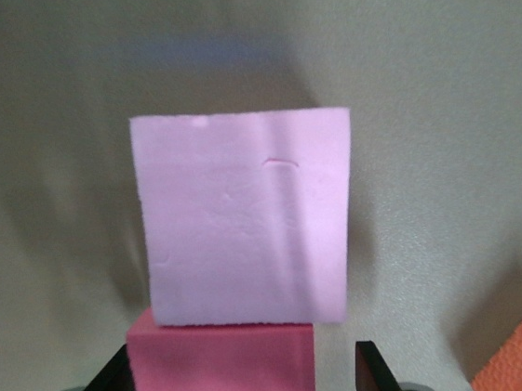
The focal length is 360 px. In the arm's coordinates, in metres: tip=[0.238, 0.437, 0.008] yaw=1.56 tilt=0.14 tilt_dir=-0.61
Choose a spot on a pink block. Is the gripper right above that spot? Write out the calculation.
Pink block: at (244, 191)
Going straight down, the gripper lands at: (250, 346)
Offset right in the image ≈ 0.007 m
Offset up in the image ≈ 0.080 m
Image right, in the arm's axes = (cos(yaw), sin(yaw)) = (cos(1.56), sin(1.56)) = (0.011, 1.000)
Image up, in the arm's axes = (-sin(yaw), cos(yaw)) = (-1.000, 0.011)
Move = offset right × image right + offset up × image up = 0.007 × (0.011, 1.000) + 0.080 × (-1.000, 0.011) = (-0.080, 0.008) m
Target = tip + move = (0.238, 0.437) + (-0.080, 0.008) = (0.158, 0.445) m
Length of the move = √((-0.080)² + 0.008²) = 0.080 m
Lined up (within 0.02 m)? 0.080 ≥ 0.02, so no
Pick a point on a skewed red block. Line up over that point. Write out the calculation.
Skewed red block: at (239, 381)
Going straight down, the gripper lands at: (250, 346)
Offset right in the image ≈ 0.004 m
Offset up in the image ≈ 0.019 m, ignoring height (the point only appears below the landing spot because of the viewpoint)
Image right, in the arm's axes = (cos(yaw), sin(yaw)) = (cos(1.56), sin(1.56)) = (0.011, 1.000)
Image up, in the arm's axes = (-sin(yaw), cos(yaw)) = (-1.000, 0.011)
Move = offset right × image right + offset up × image up = 0.004 × (0.011, 1.000) + 0.019 × (-1.000, 0.011) = (-0.019, 0.004) m
Target = tip + move = (0.238, 0.437) + (-0.019, 0.004) = (0.219, 0.441) m
Length of the move = √((-0.019)² + 0.004²) = 0.019 m
Lined up before the move (within 0.02 m)? 0.019 < 0.02, so yes
